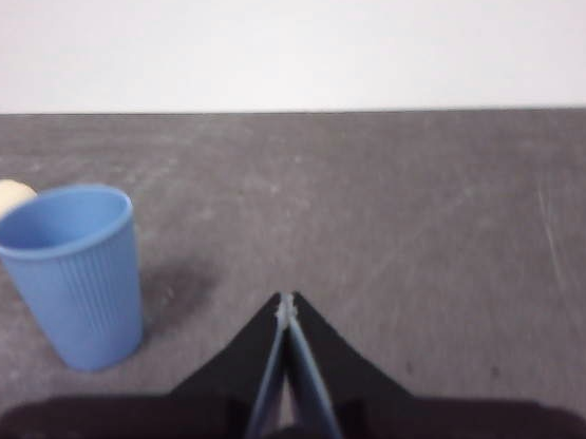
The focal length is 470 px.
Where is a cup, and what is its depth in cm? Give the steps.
Location: (54, 234)
Endpoints: (43, 192), (134, 349)
Size in the image = √((134 - 43)² + (349 - 192)²) = 181 px
Actual size ≈ 12.0 cm
Depth = focal length × actual size / size in the image = 470 × 12.0 / 181 = 31.2 cm
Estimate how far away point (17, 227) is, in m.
0.301
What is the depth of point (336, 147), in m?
0.622
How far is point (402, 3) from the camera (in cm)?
65.6
